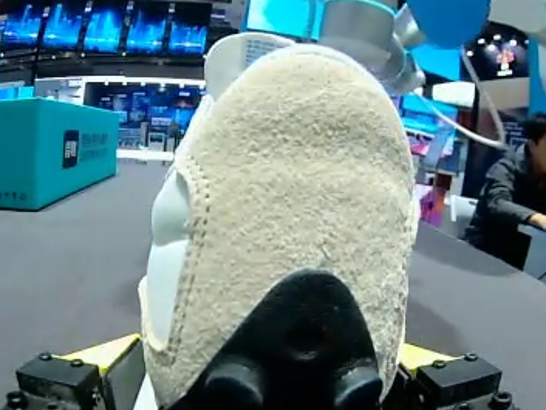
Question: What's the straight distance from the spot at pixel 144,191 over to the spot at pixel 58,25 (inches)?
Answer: That's roughly 250.8 in.

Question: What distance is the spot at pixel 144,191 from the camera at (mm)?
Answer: About 526 mm from the camera.

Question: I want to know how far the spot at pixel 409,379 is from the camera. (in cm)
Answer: The camera is 7.1 cm from the spot at pixel 409,379.

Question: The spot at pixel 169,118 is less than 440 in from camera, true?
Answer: Yes

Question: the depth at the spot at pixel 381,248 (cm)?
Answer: Approximately 5.2 cm.

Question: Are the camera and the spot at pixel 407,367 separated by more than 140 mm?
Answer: No

